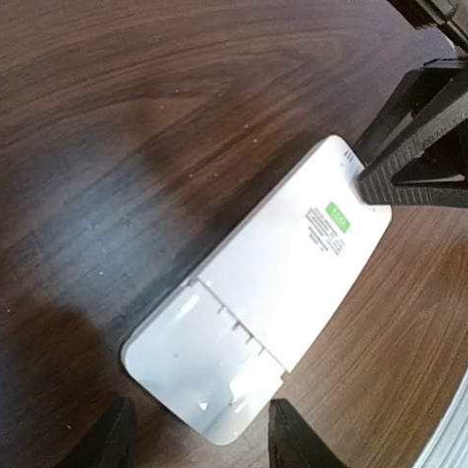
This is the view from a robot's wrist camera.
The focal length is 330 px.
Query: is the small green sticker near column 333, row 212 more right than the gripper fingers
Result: yes
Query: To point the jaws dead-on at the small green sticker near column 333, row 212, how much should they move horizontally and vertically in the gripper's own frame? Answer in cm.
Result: right 5.8 cm / up 4.4 cm
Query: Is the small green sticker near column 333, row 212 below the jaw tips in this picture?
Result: no
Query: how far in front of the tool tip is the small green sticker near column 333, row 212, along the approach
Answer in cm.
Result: 6.7 cm
